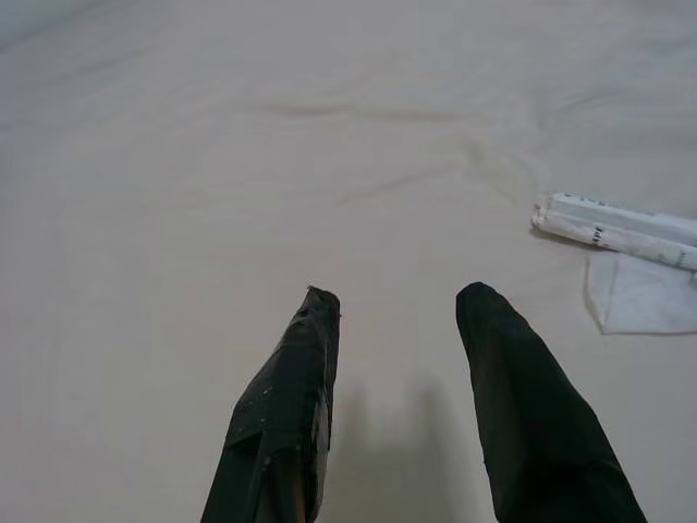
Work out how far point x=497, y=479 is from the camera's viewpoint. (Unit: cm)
Approx. 7.4 centimetres
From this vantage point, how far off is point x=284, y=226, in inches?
Approx. 13.7 inches
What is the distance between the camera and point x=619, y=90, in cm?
Approx. 32.3 centimetres
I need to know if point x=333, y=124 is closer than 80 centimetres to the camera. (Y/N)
Y
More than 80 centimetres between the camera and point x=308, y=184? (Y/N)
N
